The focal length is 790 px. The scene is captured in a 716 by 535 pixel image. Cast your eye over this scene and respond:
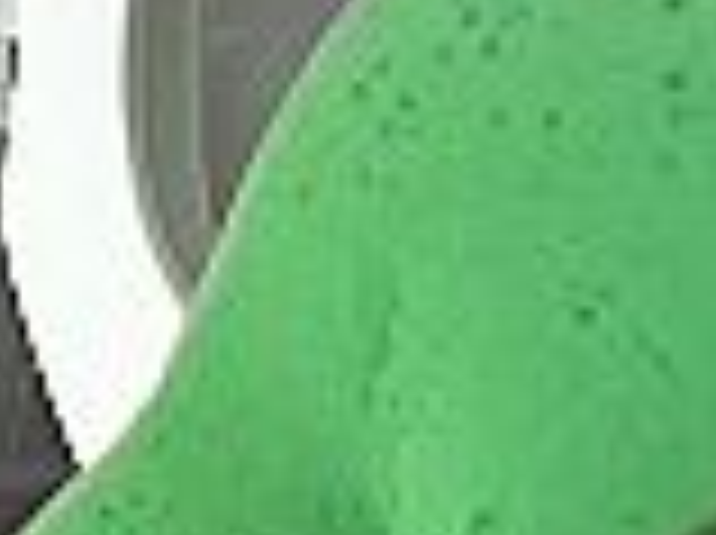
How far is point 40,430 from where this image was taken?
911 mm

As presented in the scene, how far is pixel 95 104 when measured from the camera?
0.291 meters

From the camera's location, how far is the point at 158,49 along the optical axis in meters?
0.287

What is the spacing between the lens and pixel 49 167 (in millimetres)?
316

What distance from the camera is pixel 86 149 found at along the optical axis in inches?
11.71

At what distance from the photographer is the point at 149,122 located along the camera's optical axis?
286mm

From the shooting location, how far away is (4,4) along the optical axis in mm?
311

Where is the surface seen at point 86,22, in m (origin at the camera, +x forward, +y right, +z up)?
(0.288, -0.099, 0.089)

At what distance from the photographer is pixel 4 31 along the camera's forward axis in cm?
31.6

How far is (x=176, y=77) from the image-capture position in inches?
11.49
